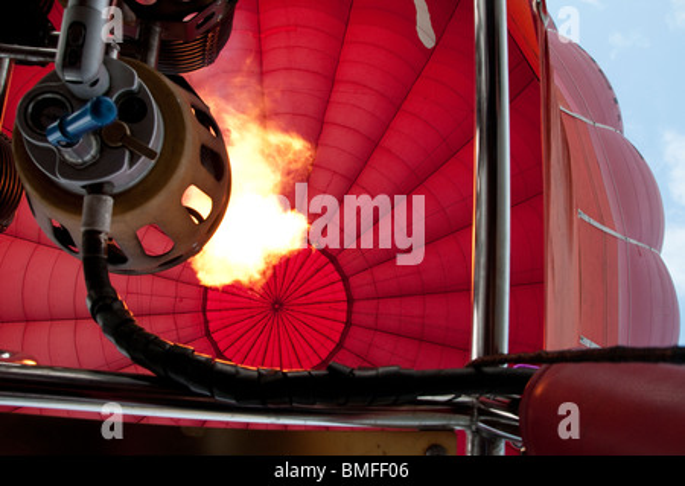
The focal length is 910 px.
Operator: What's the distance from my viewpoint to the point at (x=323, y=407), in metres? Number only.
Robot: 0.976
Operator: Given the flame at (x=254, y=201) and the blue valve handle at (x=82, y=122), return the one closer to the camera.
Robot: blue valve handle
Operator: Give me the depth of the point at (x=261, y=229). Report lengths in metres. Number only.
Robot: 3.221
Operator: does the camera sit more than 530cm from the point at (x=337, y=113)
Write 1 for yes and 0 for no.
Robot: 0
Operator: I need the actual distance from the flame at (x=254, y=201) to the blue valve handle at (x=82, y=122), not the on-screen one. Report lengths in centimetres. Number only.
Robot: 217.8
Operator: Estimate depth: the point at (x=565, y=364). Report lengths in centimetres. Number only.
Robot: 93.5
